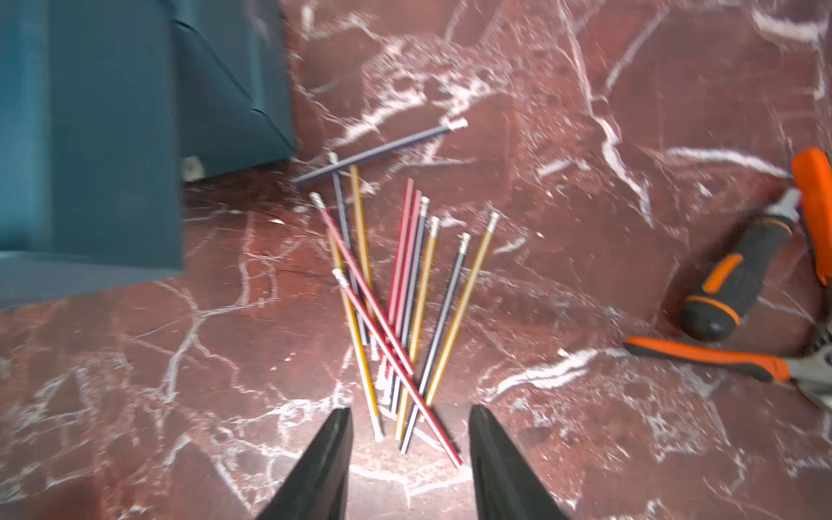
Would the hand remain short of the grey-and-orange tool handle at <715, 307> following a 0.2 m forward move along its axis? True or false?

false

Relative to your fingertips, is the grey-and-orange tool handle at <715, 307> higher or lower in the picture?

In the picture, the grey-and-orange tool handle at <715, 307> appears higher than the fingertips.

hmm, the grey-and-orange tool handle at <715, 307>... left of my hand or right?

The grey-and-orange tool handle at <715, 307>? right.

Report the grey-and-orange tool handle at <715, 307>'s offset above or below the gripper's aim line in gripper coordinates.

You'd move 0.044 m down.

